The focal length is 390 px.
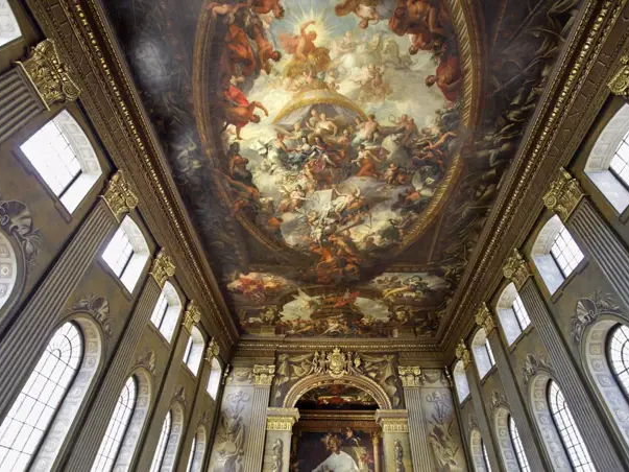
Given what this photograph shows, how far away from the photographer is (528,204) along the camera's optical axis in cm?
1132

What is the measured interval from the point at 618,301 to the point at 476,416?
366 inches

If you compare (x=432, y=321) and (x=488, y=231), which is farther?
(x=432, y=321)

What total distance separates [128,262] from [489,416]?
44.1 feet

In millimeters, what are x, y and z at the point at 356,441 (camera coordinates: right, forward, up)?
(2512, 23077, -12282)

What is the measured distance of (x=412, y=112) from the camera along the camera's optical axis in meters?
11.0

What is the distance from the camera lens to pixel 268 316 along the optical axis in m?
19.0

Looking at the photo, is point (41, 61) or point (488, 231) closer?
point (41, 61)

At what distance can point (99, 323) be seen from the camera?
30.5 feet

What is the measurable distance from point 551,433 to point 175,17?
47.4ft

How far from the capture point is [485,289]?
14.5 metres

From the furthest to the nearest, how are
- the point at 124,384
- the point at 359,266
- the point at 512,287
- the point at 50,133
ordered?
the point at 359,266 > the point at 512,287 > the point at 124,384 > the point at 50,133

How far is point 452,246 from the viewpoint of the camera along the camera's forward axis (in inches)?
575

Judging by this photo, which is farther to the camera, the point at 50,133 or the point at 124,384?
the point at 124,384

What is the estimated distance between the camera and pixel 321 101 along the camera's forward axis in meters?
10.9

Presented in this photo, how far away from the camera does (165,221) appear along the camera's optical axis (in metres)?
12.6

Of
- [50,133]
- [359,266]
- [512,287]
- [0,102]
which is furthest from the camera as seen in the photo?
[359,266]

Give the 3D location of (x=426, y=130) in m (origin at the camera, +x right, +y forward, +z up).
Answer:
(3.30, 11.33, 3.13)

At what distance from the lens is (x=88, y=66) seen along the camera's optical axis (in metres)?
8.54

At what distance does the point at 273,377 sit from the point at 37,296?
13.1 m

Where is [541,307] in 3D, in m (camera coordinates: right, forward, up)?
(6.34, 10.62, -1.99)

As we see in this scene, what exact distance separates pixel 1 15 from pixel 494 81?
10.5m

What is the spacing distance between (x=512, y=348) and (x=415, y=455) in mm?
6925
